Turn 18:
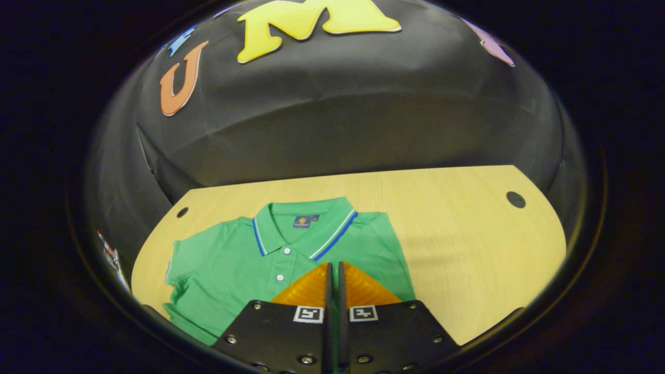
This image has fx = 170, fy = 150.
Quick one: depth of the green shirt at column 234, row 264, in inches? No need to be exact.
8 inches
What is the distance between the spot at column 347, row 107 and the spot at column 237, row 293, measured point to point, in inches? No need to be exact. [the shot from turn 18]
15 inches
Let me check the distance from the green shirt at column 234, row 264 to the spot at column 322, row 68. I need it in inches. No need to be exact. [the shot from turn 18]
16 inches
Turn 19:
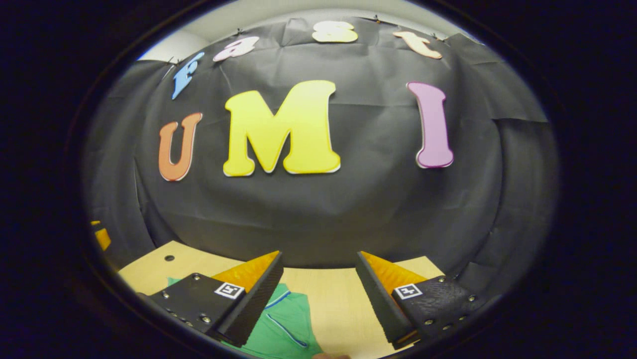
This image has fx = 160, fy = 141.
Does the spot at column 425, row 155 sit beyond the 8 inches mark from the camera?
Yep
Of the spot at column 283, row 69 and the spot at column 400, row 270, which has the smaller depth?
The spot at column 400, row 270
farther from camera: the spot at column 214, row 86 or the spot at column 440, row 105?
The spot at column 214, row 86
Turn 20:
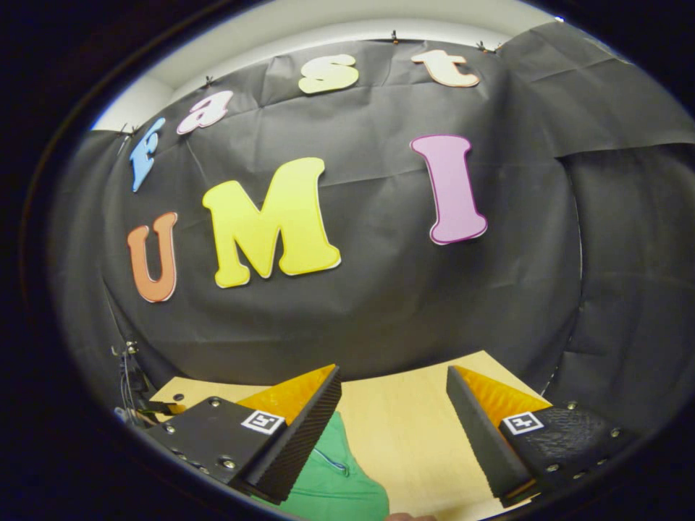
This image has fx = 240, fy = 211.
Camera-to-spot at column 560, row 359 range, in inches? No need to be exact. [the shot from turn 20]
20 inches
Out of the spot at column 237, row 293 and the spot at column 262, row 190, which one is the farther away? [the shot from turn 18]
The spot at column 262, row 190
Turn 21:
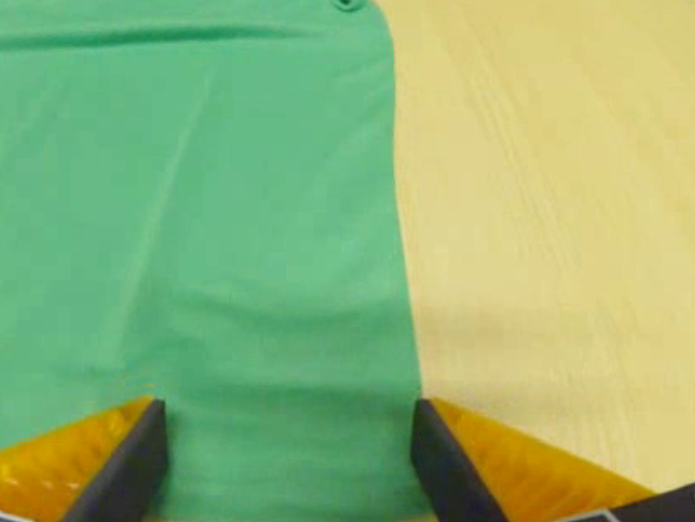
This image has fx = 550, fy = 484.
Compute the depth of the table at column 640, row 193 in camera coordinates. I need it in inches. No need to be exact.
10 inches
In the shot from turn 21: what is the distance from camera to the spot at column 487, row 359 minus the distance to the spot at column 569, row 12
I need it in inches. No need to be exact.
-6 inches
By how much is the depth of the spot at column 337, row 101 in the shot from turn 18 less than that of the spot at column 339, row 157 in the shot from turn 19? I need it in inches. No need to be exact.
6 inches
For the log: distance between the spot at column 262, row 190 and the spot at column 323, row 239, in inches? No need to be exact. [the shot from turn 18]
9 inches
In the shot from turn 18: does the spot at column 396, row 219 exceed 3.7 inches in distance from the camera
Yep
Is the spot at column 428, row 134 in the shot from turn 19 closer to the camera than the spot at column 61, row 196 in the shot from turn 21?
Nope
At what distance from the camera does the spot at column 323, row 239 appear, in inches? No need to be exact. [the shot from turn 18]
8 inches
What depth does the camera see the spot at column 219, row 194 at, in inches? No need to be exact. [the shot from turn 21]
9 inches
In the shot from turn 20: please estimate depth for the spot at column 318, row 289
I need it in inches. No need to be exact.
21 inches
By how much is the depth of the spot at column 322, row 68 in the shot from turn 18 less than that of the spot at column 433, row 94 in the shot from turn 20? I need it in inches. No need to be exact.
12 inches
